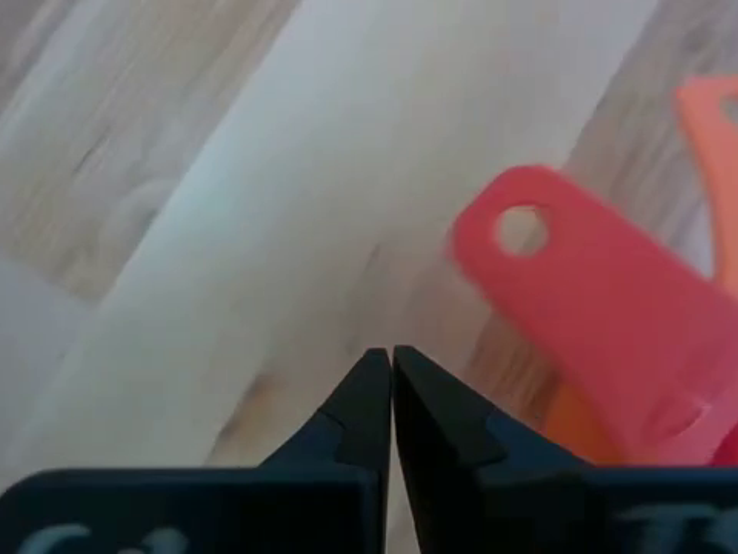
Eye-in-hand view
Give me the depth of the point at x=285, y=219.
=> ~14.6cm
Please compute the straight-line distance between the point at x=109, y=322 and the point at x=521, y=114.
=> ~14.5cm
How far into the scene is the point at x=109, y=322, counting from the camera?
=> ~13.0cm
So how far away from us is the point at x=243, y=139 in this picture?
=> ~14.2cm
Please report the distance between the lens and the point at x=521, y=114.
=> ~17.2cm
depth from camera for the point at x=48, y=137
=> ~12.4cm
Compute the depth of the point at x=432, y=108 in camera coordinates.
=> ~16.2cm
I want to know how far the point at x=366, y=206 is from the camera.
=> ~15.5cm
